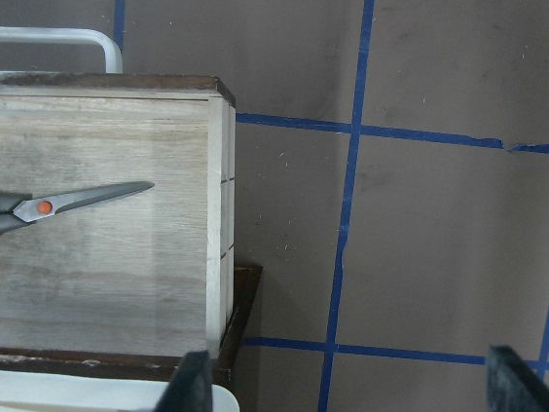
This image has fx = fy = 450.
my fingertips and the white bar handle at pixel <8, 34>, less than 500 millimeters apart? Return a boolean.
True

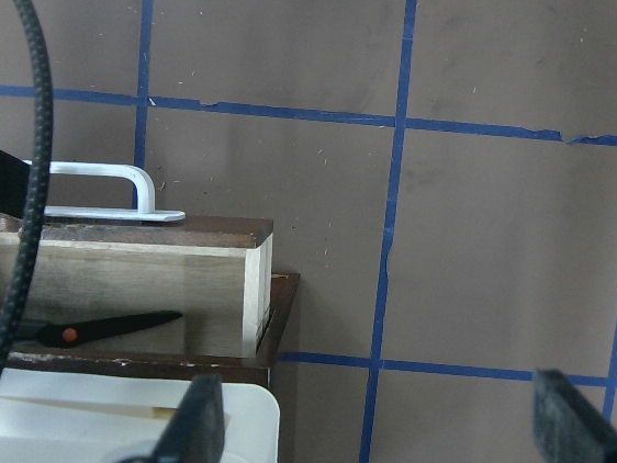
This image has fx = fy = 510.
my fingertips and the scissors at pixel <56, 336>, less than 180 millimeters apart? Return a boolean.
False

